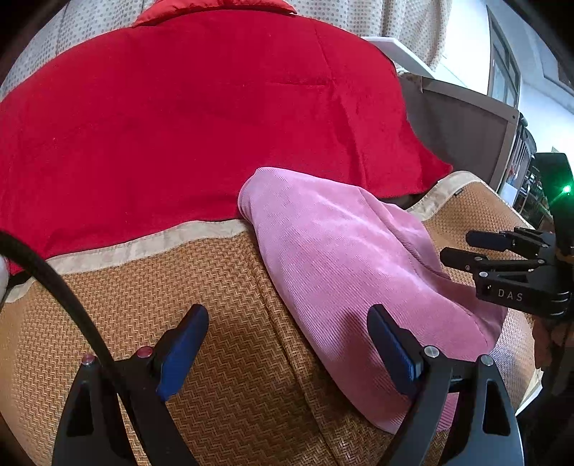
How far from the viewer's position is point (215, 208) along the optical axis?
0.335 m

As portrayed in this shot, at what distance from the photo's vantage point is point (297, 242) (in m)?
0.197

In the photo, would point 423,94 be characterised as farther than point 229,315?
Yes

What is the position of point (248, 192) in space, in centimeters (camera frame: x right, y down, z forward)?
(-5.1, -7.1, 28.5)

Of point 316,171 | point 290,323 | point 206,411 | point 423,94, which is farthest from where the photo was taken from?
point 423,94

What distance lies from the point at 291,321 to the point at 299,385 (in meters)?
0.059

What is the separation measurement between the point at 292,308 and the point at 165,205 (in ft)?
0.878

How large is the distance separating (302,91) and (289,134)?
11.1 centimetres

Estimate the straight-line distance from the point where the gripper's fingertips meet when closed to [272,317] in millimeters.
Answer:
73

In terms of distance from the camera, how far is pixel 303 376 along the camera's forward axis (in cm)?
14.9

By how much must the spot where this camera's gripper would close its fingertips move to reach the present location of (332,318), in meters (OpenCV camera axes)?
(0.033, 0.018, 0.019)

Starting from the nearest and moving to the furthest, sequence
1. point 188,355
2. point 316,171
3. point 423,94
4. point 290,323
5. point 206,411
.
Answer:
point 188,355, point 206,411, point 290,323, point 316,171, point 423,94

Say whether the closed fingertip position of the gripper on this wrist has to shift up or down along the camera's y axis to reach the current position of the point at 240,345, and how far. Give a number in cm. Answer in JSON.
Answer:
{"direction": "down", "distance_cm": 5.3}

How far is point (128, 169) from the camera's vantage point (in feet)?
0.930

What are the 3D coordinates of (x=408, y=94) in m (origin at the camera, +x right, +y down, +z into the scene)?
(0.454, -0.558, 0.573)

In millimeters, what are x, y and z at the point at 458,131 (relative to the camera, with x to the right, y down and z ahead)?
(632, -419, 531)

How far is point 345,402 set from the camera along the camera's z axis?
0.428ft

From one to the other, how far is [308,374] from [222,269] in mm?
155

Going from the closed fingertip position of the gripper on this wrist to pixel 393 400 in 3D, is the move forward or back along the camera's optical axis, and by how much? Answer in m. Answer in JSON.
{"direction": "back", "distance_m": 0.038}

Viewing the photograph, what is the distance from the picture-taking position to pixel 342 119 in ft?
1.312

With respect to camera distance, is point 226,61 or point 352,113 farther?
point 352,113

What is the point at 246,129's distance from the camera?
13.66 inches

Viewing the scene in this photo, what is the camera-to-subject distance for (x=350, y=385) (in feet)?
0.396

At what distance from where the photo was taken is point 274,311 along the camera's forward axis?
0.197m

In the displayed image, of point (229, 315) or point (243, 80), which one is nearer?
point (229, 315)

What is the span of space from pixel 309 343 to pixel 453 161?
80.5 cm

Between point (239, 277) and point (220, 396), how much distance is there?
0.449 feet
